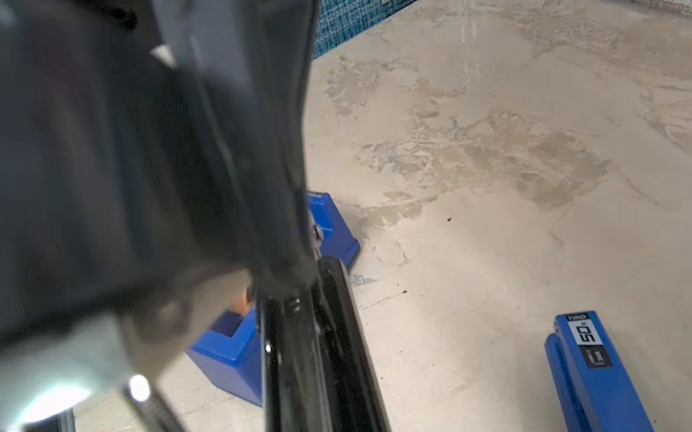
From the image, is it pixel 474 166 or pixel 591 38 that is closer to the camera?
pixel 474 166

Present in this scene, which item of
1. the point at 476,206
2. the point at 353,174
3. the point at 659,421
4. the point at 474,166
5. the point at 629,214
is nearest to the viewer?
the point at 659,421

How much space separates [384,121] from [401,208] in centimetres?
13.9

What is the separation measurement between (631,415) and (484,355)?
0.330 feet

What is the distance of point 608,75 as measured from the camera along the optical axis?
0.484 metres

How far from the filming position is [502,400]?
0.292m

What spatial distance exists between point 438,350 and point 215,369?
15.5 centimetres

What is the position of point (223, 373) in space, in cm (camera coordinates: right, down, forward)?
(-8.2, 10.0, 31.0)

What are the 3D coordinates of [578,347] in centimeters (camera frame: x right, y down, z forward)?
(13.3, 7.1, 26.3)

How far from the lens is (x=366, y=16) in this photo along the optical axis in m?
0.766

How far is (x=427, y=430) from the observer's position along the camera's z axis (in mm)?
292

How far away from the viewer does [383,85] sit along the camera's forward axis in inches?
23.04

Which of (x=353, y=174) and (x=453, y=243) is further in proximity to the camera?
(x=353, y=174)

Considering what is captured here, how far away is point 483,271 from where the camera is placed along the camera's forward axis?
36.2 centimetres

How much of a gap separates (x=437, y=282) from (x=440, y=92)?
25.5cm

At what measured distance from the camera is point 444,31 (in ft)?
2.080

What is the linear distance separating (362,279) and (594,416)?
0.646ft

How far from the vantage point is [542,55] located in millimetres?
538

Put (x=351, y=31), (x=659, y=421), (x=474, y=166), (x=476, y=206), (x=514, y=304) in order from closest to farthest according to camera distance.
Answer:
1. (x=659, y=421)
2. (x=514, y=304)
3. (x=476, y=206)
4. (x=474, y=166)
5. (x=351, y=31)

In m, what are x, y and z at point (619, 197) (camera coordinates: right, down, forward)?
(0.222, -0.014, 0.376)

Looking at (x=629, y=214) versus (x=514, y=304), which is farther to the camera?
(x=629, y=214)

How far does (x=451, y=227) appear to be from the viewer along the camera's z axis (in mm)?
400

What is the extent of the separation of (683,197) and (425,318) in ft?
0.718
